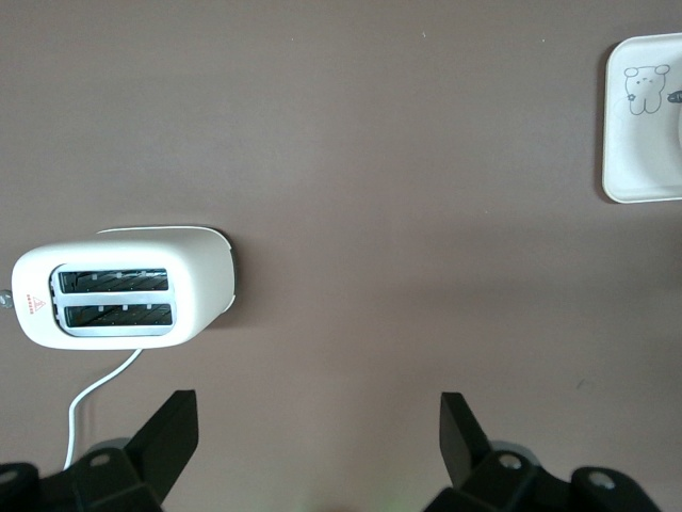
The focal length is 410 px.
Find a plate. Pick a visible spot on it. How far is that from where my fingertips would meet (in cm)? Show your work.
Where the fingertips would meet: at (318, 416), depth ≈ 16.4 cm
Plate: at (643, 122), depth ≈ 57.0 cm
Forward = object depth - fingertip depth = 57.0 - 16.4 = 40.6 cm
Right of the fingertips ≈ 42.6 cm
Down from the fingertips ≈ -25.5 cm
Distance = sqrt(forward^2 + right^2 + down^2) = sqrt(40.6^2 + 42.6^2 + (-25.5)^2) = 64.1 cm
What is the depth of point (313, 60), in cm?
57.2
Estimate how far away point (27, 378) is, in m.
0.667
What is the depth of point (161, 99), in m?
0.586
